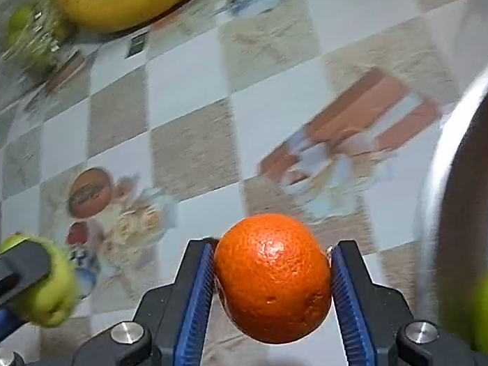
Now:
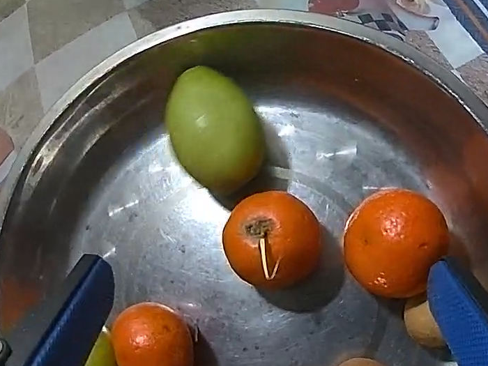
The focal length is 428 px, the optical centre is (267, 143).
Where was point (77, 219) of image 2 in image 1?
out of view
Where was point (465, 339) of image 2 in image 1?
on the gripper
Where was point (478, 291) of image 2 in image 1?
on the gripper
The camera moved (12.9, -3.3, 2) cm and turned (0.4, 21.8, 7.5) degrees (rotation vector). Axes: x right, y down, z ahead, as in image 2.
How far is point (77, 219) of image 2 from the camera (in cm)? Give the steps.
In image 1: out of view, so can't triangulate
Depth ≈ 18.8 cm
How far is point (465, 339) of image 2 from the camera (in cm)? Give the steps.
In image 1: it moves with the camera, so can't triangulate
Depth ≈ 8.1 cm
